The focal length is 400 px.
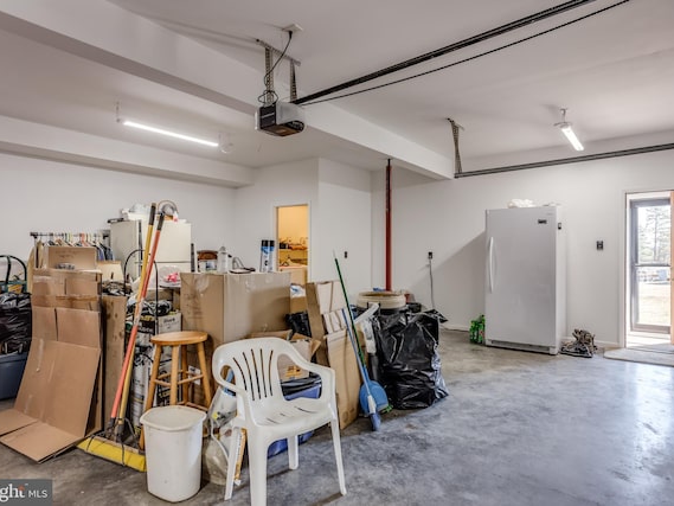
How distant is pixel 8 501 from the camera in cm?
183

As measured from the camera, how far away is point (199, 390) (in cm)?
266

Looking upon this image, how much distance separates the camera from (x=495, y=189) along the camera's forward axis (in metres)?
5.91

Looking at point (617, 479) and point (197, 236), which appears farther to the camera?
point (197, 236)

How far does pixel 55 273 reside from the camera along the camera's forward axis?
10.2 ft

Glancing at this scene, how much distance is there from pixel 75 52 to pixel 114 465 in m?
2.48

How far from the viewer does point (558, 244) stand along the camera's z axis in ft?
16.1

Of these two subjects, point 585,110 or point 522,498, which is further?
point 585,110

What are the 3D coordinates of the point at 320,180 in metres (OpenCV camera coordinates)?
(-0.24, -1.09, 6.04)

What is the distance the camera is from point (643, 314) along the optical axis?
250 inches

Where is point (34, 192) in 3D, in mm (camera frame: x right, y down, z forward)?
(-3872, -775, 5252)

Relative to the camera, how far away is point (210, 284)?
106 inches

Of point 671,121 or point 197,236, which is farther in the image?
point 197,236

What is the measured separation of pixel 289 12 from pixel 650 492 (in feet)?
11.2

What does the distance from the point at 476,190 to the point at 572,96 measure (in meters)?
2.42

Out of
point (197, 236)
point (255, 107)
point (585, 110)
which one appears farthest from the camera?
point (197, 236)

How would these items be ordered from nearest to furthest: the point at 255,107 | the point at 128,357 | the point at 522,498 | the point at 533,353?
the point at 522,498
the point at 128,357
the point at 255,107
the point at 533,353

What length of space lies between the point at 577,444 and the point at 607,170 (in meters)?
3.96

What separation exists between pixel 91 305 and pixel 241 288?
1.06 meters

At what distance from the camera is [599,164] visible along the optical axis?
16.9 feet

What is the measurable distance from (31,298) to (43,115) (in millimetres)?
2198

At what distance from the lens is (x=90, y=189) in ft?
18.8

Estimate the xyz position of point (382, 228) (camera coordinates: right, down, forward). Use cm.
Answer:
(80, -44, 701)
